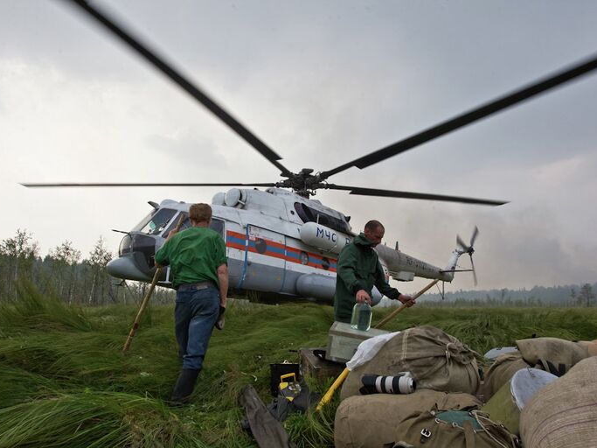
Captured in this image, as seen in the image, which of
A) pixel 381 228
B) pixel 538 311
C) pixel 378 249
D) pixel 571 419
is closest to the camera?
pixel 571 419

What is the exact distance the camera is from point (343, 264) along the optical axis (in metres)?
4.42

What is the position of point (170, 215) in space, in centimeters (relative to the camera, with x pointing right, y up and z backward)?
(-255, 16, -810)

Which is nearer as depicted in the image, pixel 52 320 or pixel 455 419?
pixel 455 419

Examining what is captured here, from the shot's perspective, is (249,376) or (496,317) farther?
(496,317)

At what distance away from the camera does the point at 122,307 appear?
26.3ft

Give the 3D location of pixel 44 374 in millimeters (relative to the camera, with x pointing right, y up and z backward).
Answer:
(-2058, -1220, -3273)

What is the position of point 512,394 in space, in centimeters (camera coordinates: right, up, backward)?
(114, -90, -218)

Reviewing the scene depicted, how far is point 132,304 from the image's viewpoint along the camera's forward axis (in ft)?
29.0

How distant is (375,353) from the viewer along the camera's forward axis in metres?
2.95

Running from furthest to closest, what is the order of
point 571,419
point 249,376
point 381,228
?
point 381,228
point 249,376
point 571,419

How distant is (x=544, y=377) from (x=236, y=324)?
5055mm

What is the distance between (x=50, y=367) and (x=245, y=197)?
6442mm

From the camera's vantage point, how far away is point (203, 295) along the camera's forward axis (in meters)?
3.77

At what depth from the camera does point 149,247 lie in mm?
7574

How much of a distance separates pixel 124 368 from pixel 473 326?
438 cm

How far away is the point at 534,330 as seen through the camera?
529 centimetres

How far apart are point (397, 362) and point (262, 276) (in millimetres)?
6249

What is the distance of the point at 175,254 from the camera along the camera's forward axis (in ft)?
13.1

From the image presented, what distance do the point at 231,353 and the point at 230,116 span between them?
2.98 metres

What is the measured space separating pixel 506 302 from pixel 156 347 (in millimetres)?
23887

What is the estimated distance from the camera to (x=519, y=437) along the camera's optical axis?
79.0 inches

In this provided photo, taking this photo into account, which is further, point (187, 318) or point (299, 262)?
point (299, 262)
